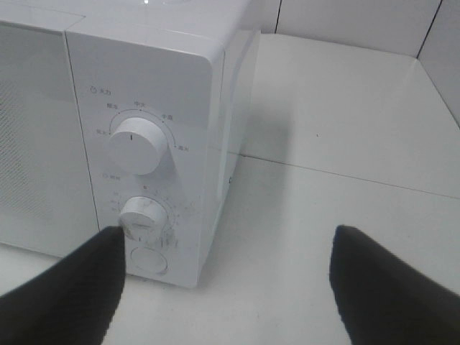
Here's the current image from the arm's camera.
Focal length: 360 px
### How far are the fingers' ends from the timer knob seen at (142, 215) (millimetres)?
About 173 mm.

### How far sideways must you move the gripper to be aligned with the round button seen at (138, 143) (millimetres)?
Probably 58 mm to the left.

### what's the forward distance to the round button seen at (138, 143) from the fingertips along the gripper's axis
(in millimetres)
127 mm in the pointing direction.

